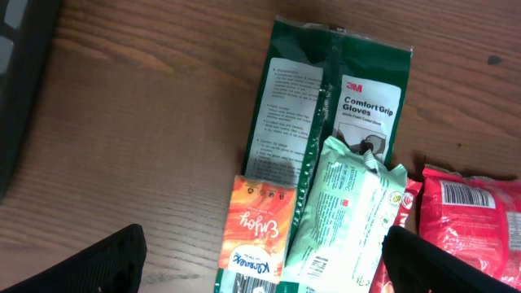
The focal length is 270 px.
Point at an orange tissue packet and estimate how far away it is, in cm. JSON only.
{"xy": [263, 199], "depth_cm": 20.3}
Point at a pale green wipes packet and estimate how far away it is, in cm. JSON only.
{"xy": [356, 190], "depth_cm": 21.1}
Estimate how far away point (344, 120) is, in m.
0.241
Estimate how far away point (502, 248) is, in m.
0.215
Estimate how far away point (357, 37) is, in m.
0.258
